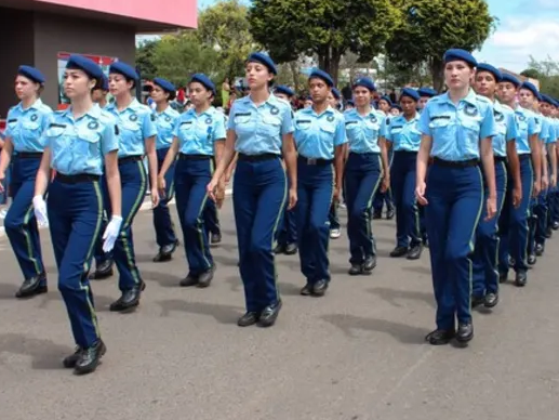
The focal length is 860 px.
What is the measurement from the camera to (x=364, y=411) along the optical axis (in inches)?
184

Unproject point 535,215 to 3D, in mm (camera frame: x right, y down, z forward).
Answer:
(2923, 68, 9656)

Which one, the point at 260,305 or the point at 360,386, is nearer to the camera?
the point at 360,386

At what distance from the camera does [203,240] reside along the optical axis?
8360 millimetres

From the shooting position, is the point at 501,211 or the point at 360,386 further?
the point at 501,211

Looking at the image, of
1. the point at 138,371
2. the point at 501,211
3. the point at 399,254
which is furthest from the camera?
the point at 399,254

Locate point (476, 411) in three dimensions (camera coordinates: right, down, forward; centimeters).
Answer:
(108, 111, 467)

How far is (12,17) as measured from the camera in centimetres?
1880

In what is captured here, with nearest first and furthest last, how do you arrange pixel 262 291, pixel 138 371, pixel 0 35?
pixel 138 371 → pixel 262 291 → pixel 0 35

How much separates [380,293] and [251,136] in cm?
223

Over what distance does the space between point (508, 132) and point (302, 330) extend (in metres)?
2.32

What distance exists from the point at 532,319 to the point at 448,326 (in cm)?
114

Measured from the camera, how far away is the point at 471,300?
23.8 ft

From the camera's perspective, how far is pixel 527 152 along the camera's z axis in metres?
8.51

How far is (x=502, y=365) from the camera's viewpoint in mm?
5570

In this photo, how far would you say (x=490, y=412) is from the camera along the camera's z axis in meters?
4.65

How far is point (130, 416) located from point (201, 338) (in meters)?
1.67

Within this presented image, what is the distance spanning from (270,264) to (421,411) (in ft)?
7.16

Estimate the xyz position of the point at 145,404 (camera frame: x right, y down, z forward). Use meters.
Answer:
(-0.74, 1.08, 4.80)

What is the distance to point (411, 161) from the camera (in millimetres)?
9786

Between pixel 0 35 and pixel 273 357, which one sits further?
pixel 0 35

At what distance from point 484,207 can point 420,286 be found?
226 centimetres

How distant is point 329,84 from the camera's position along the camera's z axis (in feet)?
26.3
